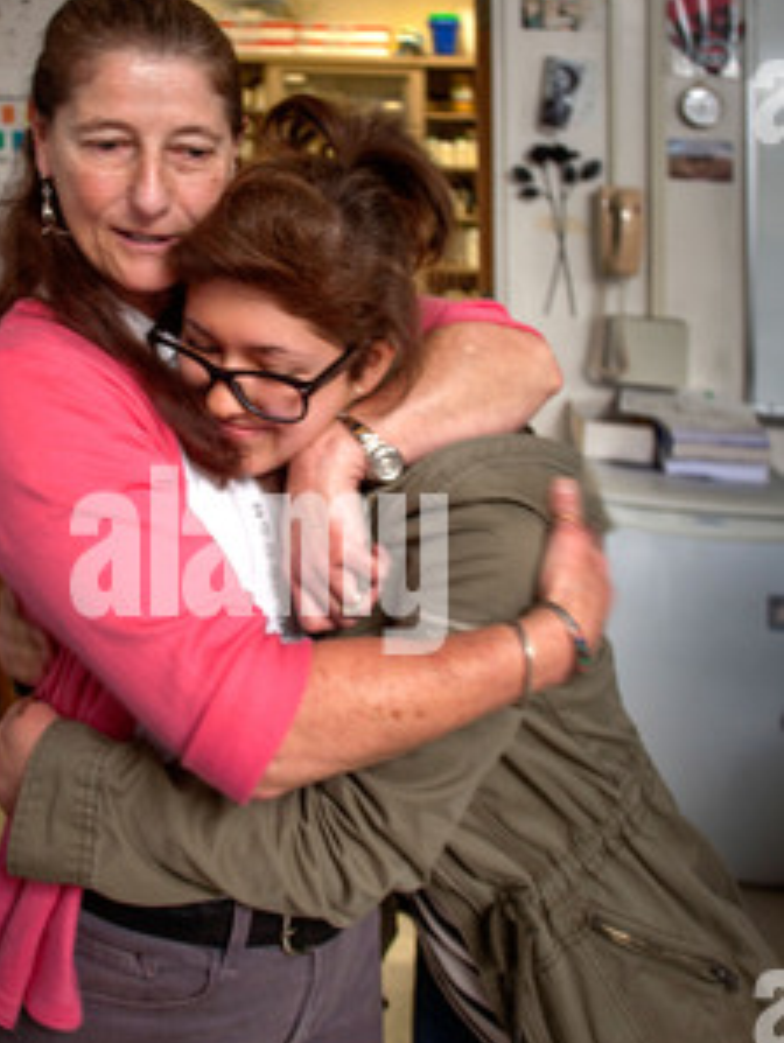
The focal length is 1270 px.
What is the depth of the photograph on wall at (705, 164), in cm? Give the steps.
Endpoints: (666, 159), (735, 163)
Actual size ≈ 15.8 cm
Apparent size = sqrt((735 - 666)^2 + (163 - 159)^2) = 69 px
Depth = focal length * actual size / apparent size = 1270 * 15.8 / 69 = 290.8 cm
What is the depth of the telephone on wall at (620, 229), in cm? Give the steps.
Endpoints: (620, 187), (620, 282)
Actual size ≈ 21.9 cm
Apparent size = 282 - 187 = 95 px
Depth = focal length * actual size / apparent size = 1270 * 21.9 / 95 = 292.8 cm
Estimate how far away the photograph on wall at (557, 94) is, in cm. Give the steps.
Endpoints: (564, 58), (550, 134)
Actual size ≈ 17.9 cm
Apparent size = sqrt((564 - 550)^2 + (134 - 58)^2) = 77 px
Depth = focal length * actual size / apparent size = 1270 * 17.9 / 77 = 295.2 cm
